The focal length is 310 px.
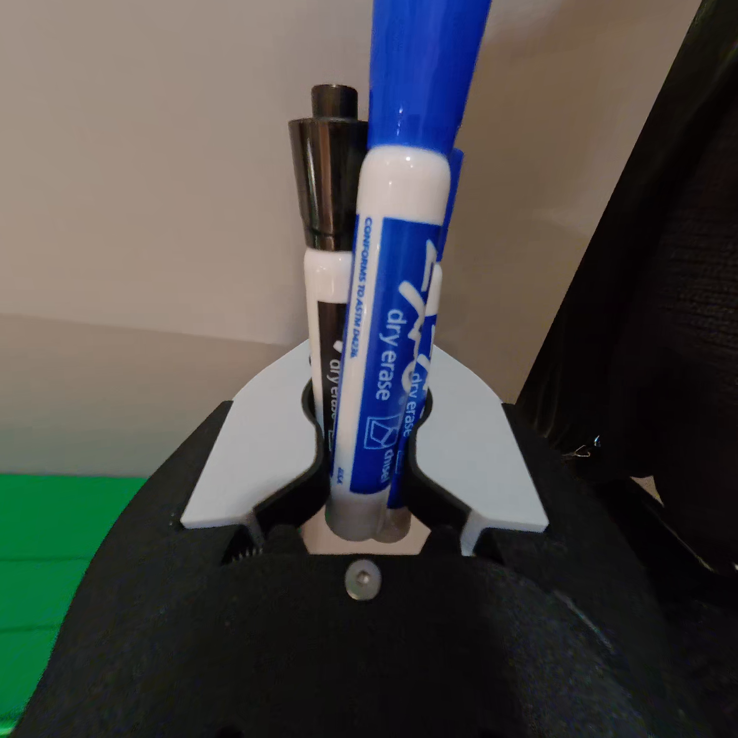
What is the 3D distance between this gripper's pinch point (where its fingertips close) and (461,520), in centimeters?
9.2

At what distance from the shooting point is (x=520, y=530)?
0.201ft

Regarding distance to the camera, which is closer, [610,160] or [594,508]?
[594,508]

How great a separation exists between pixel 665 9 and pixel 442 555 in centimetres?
19.8

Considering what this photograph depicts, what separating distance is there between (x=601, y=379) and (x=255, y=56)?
0.25m

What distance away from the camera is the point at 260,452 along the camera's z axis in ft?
0.25

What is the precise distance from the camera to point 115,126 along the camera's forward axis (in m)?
0.11

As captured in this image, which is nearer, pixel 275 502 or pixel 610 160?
pixel 275 502

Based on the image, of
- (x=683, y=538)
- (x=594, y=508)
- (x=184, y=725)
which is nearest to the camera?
(x=184, y=725)

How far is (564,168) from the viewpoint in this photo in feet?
0.43

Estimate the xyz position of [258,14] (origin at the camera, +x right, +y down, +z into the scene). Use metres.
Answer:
(-0.036, -0.115, 0.101)

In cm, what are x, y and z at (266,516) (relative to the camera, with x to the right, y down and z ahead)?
(-2.1, 3.1, 6.5)

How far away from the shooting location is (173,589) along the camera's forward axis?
0.05m

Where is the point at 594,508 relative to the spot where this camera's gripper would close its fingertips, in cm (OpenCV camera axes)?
(4.9, 3.8, -8.0)

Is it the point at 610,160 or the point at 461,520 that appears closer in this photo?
the point at 461,520

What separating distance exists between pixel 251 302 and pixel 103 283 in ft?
0.20

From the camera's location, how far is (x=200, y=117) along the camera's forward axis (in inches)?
4.36

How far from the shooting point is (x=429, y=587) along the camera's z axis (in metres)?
0.05

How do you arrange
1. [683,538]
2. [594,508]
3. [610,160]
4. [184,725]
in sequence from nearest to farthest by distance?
1. [184,725]
2. [594,508]
3. [610,160]
4. [683,538]

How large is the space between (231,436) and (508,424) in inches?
2.96

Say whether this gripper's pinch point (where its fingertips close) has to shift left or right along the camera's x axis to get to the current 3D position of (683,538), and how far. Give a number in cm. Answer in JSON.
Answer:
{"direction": "right", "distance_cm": 21.3}

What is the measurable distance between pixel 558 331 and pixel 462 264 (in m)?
0.12

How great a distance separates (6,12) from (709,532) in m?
0.38

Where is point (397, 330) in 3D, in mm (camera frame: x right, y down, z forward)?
(6, -8, 63)

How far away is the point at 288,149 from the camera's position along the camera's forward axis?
11.8cm

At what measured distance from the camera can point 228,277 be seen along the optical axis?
0.446ft

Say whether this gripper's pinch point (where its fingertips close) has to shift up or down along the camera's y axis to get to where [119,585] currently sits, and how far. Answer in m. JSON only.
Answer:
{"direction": "down", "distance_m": 0.046}
